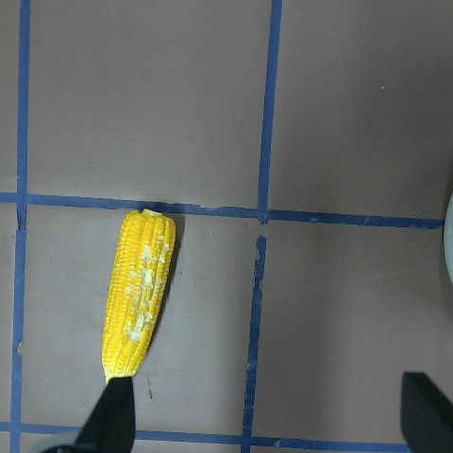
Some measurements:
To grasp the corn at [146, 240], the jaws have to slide left.
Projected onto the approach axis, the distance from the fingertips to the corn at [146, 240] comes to 0.23 m.
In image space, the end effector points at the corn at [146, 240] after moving up.
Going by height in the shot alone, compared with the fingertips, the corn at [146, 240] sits higher.
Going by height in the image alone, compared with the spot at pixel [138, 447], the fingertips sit higher.
